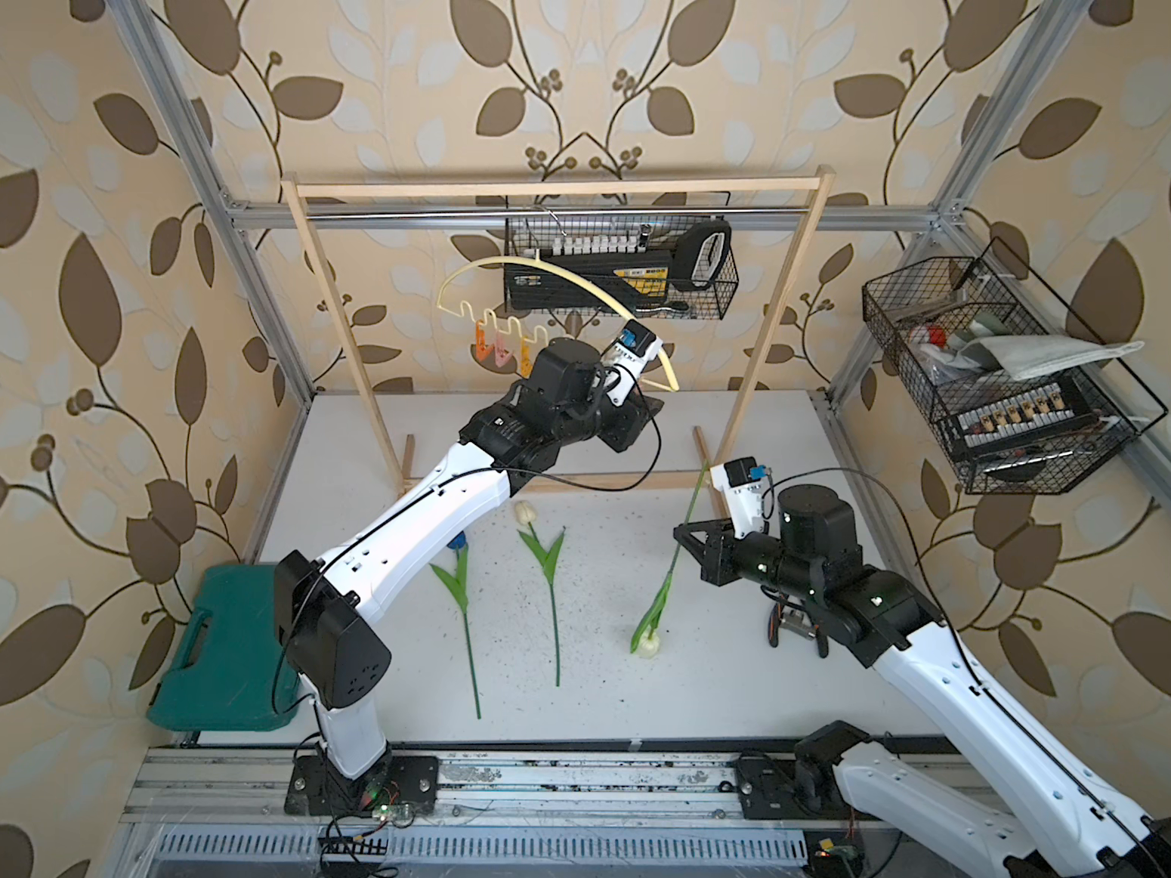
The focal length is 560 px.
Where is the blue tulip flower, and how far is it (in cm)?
(459, 585), 93.3 cm
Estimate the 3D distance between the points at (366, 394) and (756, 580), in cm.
59.8
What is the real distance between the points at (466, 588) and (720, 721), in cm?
44.0
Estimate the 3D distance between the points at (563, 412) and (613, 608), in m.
0.462
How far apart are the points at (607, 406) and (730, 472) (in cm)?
16.9
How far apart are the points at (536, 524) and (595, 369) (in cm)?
50.9
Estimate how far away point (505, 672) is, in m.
0.857
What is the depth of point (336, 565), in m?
0.466
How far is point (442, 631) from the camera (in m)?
0.896
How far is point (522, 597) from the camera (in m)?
0.936
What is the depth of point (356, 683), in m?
0.476
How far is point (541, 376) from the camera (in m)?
0.556
